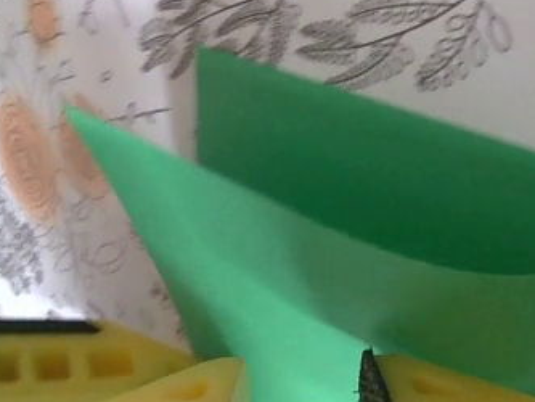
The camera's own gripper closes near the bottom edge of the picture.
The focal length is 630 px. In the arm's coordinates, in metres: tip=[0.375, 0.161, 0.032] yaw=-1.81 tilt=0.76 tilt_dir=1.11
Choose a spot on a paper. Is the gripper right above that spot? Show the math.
Paper: pixel (426, 193)
Spot straight below the gripper: (379, 333)
Error right in the image ~ 0.005 m
Error up in the image ~ 0.025 m
Image right, in the arm's axes = (cos(yaw), sin(yaw)) = (cos(-1.81), sin(-1.81)) = (-0.237, -0.972)
Image up, in the arm's axes = (-sin(yaw), cos(yaw)) = (0.972, -0.237)
Move = error right * image right + error up * image up = 0.005 * (-0.237, -0.972) + 0.025 * (0.972, -0.237) = (0.023, -0.011) m
Target = tip + move = (0.375, 0.161) + (0.023, -0.011) = (0.398, 0.150) m
Distance to move = sqrt(0.023**2 + (-0.011)**2) = 0.025 m
Lined up (within 0.02 m)? 0.025 >= 0.02, so no
